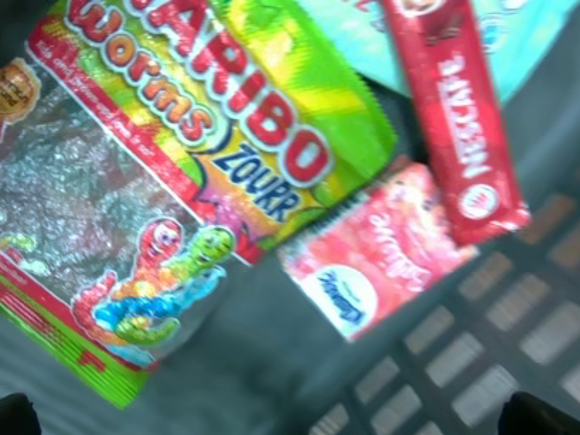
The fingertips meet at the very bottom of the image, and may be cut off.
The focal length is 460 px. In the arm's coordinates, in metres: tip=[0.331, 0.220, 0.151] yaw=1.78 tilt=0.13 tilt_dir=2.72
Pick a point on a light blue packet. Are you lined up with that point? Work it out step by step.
Light blue packet: pixel (522, 23)
Going straight down, the gripper lands at: (253, 253)
Offset right in the picture ≈ 0.105 m
Offset up in the picture ≈ 0.090 m
Picture right, in the arm's axes = (cos(yaw), sin(yaw)) = (cos(1.78), sin(1.78)) = (-0.208, 0.978)
Picture up, in the arm's axes = (-sin(yaw), cos(yaw)) = (-0.978, -0.208)
Move = offset right · picture right + offset up · picture up = 0.105 · (-0.208, 0.978) + 0.090 · (-0.978, -0.208) = (-0.110, 0.084) m
Goal = tip + move = (0.331, 0.220) + (-0.110, 0.084) = (0.221, 0.304) m
Distance to move = √((-0.110)² + 0.084²) = 0.138 m
Lined up (within 0.02 m)? 0.138 ≥ 0.02, so no
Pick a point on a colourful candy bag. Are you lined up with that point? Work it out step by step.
Colourful candy bag: pixel (177, 128)
Going straight down, the gripper lands at: (253, 253)
Offset right in the picture ≈ -0.027 m
Offset up in the picture ≈ 0.051 m
Picture right, in the arm's axes = (cos(yaw), sin(yaw)) = (cos(1.78), sin(1.78)) = (-0.208, 0.978)
Picture up, in the arm's axes = (-sin(yaw), cos(yaw)) = (-0.978, -0.208)
Move = offset right · picture right + offset up · picture up = -0.027 · (-0.208, 0.978) + 0.051 · (-0.978, -0.208) = (-0.044, -0.037) m
Goal = tip + move = (0.331, 0.220) + (-0.044, -0.037) = (0.287, 0.183) m
Distance to move = √((-0.044)² + (-0.037)²) = 0.057 m
Lined up (within 0.02 m)? 0.057 ≥ 0.02, so no
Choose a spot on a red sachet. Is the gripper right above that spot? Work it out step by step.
Red sachet: pixel (435, 27)
Going straight down, the gripper lands at: (253, 253)
Offset right in the picture ≈ 0.066 m
Offset up in the picture ≈ 0.086 m
Picture right, in the arm's axes = (cos(yaw), sin(yaw)) = (cos(1.78), sin(1.78)) = (-0.208, 0.978)
Picture up, in the arm's axes = (-sin(yaw), cos(yaw)) = (-0.978, -0.208)
Move = offset right · picture right + offset up · picture up = 0.066 · (-0.208, 0.978) + 0.086 · (-0.978, -0.208) = (-0.098, 0.047) m
Goal = tip + move = (0.331, 0.220) + (-0.098, 0.047) = (0.233, 0.267) m
Distance to move = √((-0.098)² + 0.047²) = 0.109 m
Lined up (within 0.02 m)? 0.109 ≥ 0.02, so no
